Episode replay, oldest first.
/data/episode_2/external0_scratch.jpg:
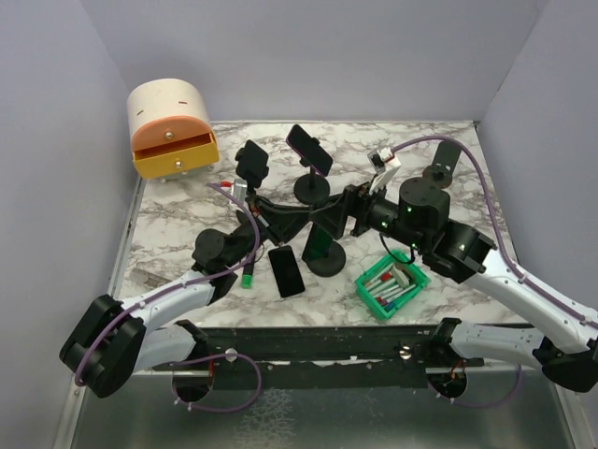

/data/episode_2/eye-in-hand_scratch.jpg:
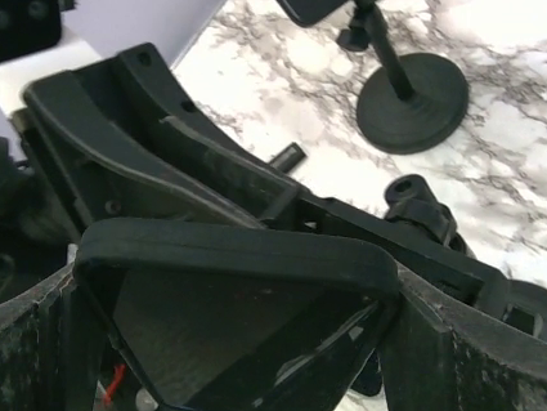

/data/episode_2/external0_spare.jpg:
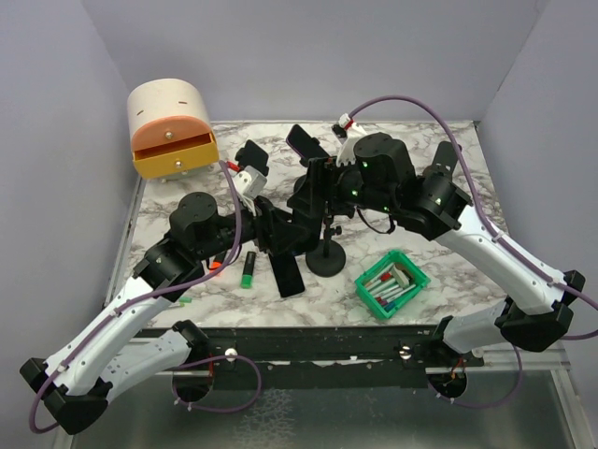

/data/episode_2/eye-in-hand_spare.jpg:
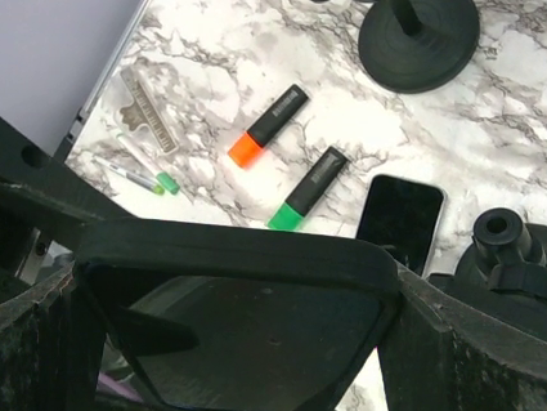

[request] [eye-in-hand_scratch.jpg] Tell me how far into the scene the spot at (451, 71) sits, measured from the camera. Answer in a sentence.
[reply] The camera is 49.8 cm from the spot at (451, 71).
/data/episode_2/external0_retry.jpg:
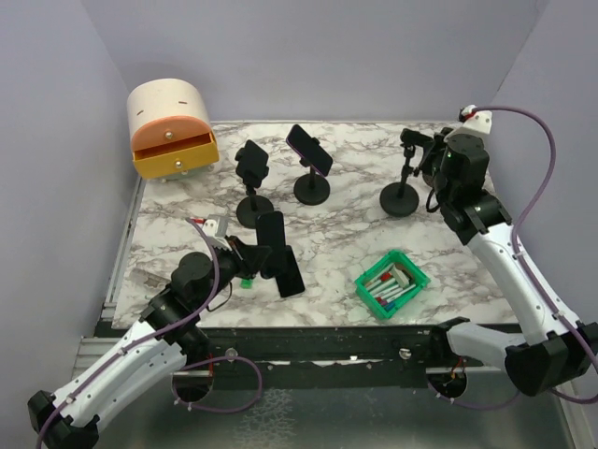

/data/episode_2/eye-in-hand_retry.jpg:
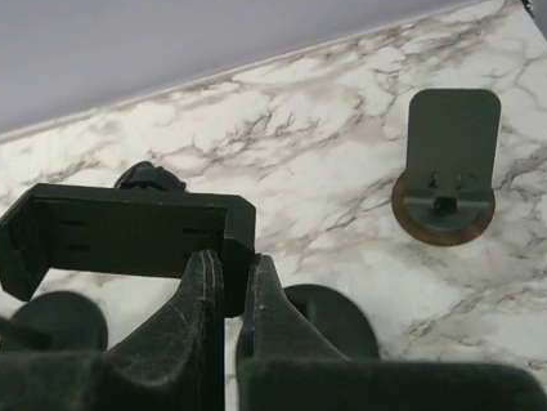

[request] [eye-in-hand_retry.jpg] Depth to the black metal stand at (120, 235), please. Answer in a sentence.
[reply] Its depth is about 14.6 cm.
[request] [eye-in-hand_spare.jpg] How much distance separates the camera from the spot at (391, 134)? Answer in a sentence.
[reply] Its depth is about 48.9 cm.
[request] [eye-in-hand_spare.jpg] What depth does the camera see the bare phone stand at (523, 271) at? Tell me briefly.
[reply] Depth: 18.0 cm.
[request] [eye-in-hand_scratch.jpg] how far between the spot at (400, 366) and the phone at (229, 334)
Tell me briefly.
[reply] Around 4.2 cm.
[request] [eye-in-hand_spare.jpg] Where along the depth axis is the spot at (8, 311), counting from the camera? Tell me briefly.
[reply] Estimated at 9.9 cm.
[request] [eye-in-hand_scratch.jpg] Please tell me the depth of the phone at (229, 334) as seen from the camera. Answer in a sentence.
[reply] It's about 12.7 cm away.
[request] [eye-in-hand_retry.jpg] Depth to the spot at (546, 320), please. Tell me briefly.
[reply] 42.4 cm or so.
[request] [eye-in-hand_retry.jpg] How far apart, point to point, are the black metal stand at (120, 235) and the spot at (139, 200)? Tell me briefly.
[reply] approx 1.2 cm
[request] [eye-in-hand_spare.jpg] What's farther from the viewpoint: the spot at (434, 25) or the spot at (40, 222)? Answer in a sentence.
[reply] The farther one is the spot at (434, 25).
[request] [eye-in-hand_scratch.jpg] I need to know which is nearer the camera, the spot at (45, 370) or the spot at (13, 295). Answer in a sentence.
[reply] The spot at (45, 370) is nearer the lens.
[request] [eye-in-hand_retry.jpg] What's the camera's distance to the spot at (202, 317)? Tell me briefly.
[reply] Depth: 9.6 cm.
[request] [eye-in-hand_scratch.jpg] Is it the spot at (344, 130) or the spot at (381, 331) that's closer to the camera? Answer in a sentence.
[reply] The spot at (381, 331) is closer to the camera.
